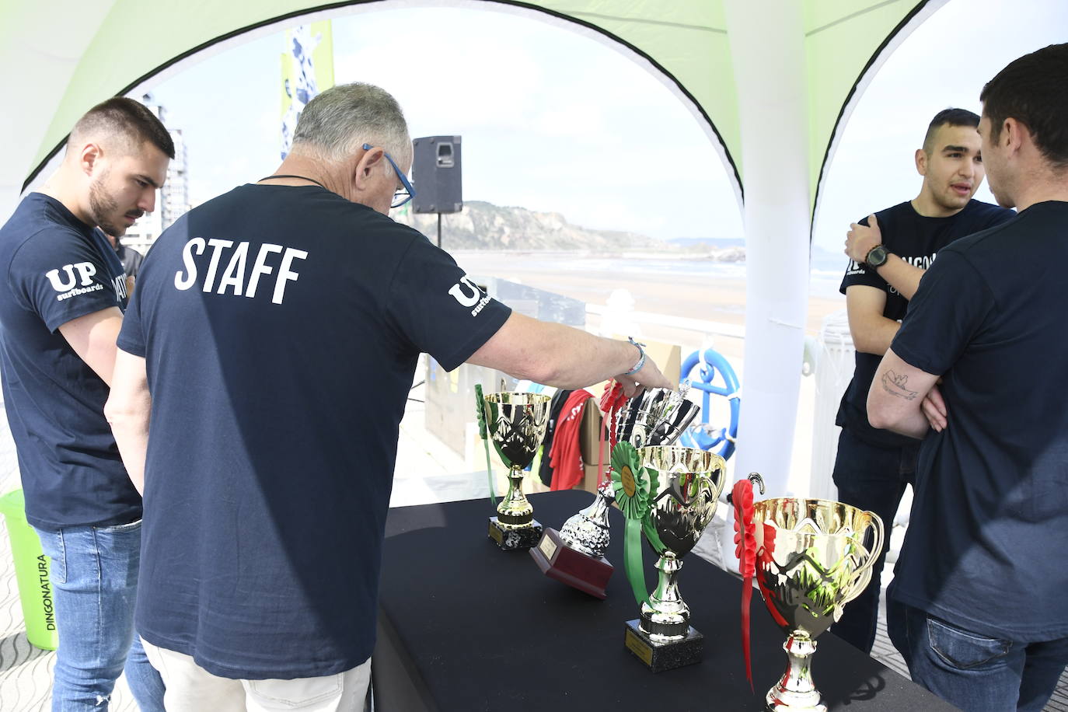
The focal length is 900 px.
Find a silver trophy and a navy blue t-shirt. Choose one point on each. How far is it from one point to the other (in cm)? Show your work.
Silver trophy: at (677, 537), depth ~ 146.8 cm
Navy blue t-shirt: at (281, 420), depth ~ 137.6 cm
Gap across the image ~ 64.8 cm
Depth gap = 146.8 - 137.6 = 9.2 cm
Total distance = sqrt(gap across the image**2 + depth gap**2) = sqrt(64.8**2 + 9.2**2) = 65.4 cm
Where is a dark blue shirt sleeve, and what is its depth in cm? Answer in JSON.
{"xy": [442, 305], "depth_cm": 139.1}
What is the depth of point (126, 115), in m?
1.969
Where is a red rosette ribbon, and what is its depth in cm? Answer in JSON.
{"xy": [745, 560], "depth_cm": 130.4}
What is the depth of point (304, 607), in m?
1.399
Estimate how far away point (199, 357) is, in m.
1.396
